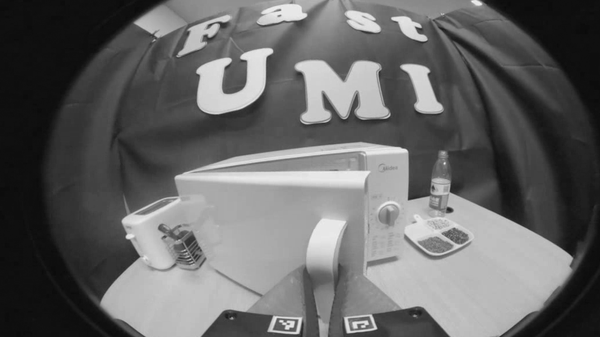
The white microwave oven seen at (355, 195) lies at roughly 124 mm from the camera.
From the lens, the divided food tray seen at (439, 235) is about 365 mm away.
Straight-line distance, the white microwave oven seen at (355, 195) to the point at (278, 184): 66 mm.
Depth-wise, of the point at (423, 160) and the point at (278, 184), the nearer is the point at (278, 184).
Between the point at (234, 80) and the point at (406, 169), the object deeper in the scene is the point at (234, 80).
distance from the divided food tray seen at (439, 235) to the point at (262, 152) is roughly 671 mm
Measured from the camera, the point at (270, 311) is 70 mm away.
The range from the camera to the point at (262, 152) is 695 mm.
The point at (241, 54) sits 659 mm from the camera.
